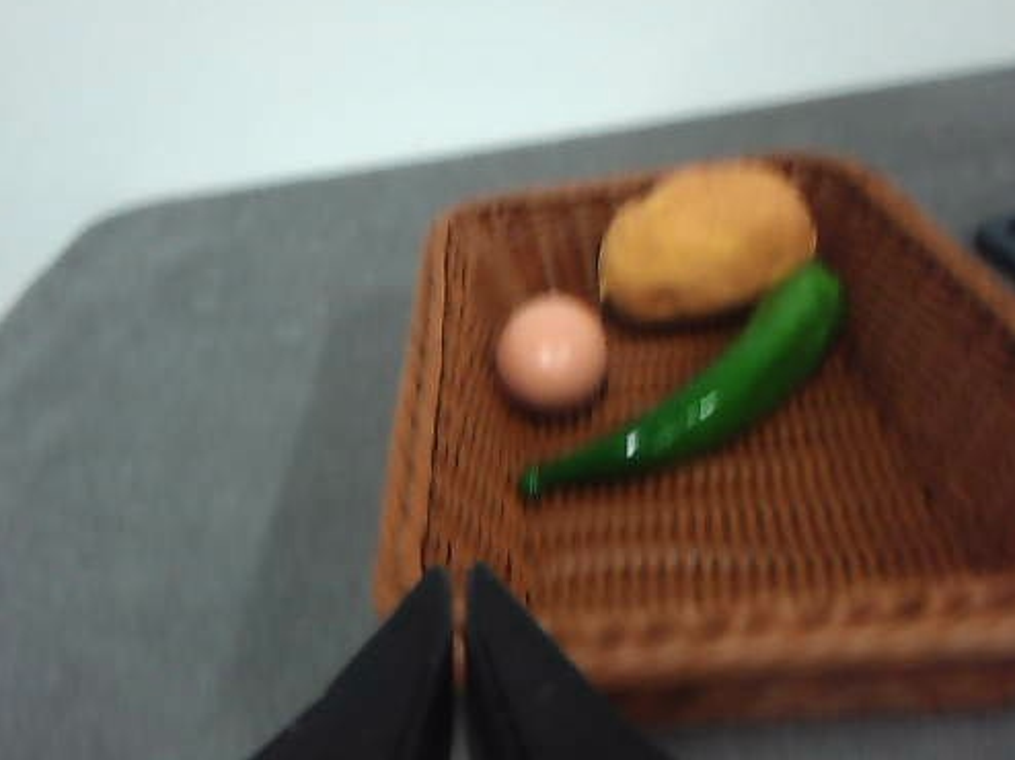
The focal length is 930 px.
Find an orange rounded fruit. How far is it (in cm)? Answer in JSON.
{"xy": [705, 239], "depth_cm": 37.1}
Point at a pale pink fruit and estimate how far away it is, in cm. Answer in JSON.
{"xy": [551, 354], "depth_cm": 34.7}
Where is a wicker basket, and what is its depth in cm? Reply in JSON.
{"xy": [773, 494], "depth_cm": 31.5}
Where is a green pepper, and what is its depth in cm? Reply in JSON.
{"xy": [711, 395], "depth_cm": 32.5}
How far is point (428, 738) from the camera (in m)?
0.095
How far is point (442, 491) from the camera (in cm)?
27.1
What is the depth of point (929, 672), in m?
0.227
